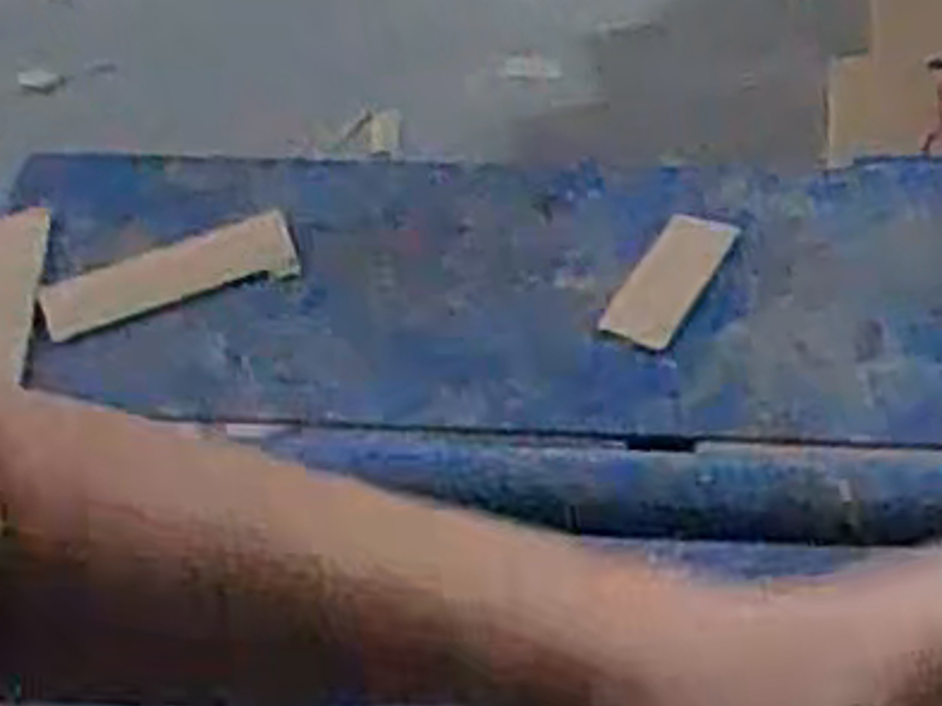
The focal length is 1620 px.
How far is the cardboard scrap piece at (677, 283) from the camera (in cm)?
79.7
